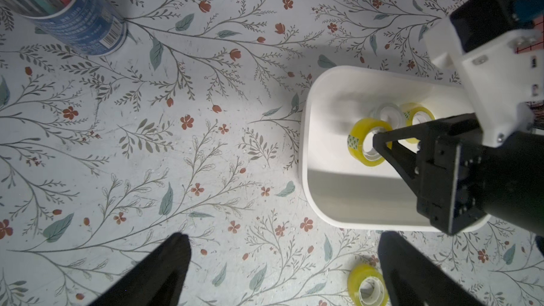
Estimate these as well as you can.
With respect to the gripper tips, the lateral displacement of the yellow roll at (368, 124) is 10 centimeters to the right.
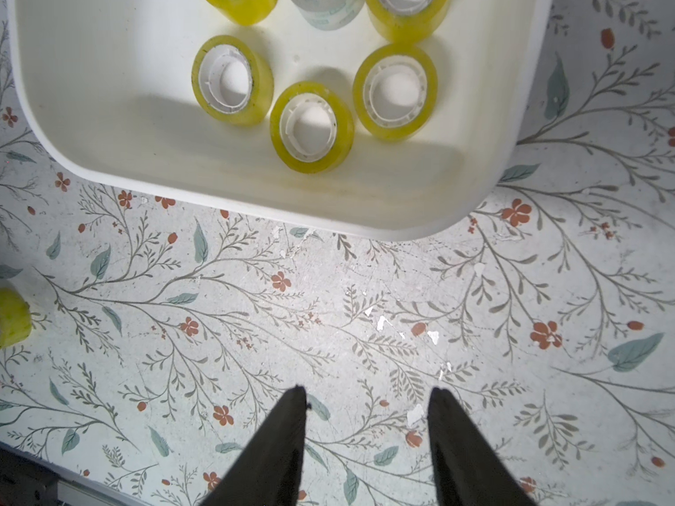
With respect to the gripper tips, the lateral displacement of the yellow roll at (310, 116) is 4 centimeters to the left.
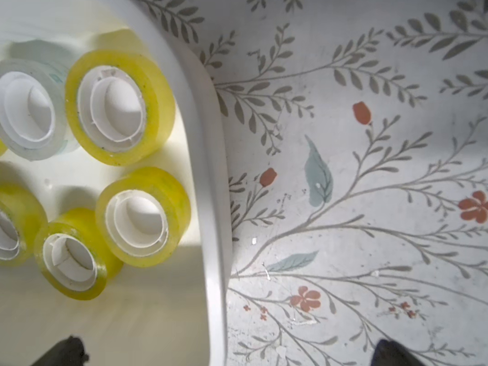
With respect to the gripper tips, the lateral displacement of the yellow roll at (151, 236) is 5 centimeters to the left.
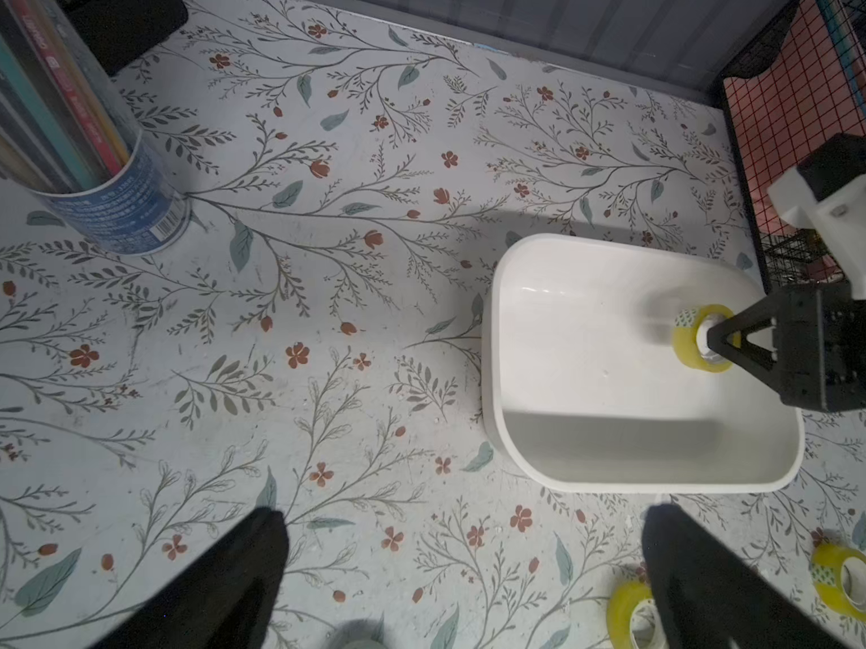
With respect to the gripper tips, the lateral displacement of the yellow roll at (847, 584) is 33 centimeters to the right.
